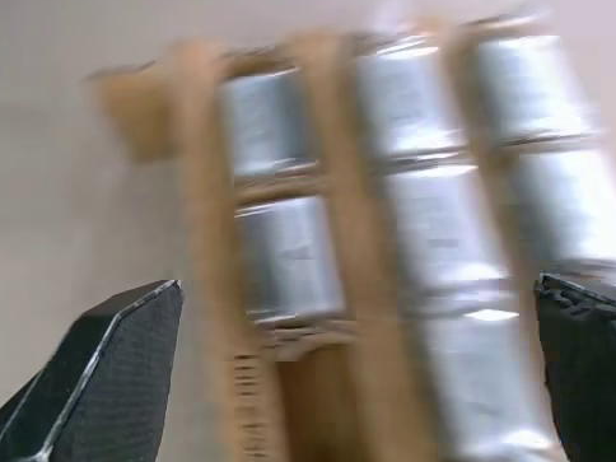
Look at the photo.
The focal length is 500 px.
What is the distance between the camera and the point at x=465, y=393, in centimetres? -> 11.8 cm
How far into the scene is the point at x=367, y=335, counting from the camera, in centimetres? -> 12.7 cm
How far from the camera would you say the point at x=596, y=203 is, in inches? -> 5.4 in
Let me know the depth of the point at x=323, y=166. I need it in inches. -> 5.9 in
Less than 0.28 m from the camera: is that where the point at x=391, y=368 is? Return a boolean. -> true
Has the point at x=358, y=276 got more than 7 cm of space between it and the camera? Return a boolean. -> true
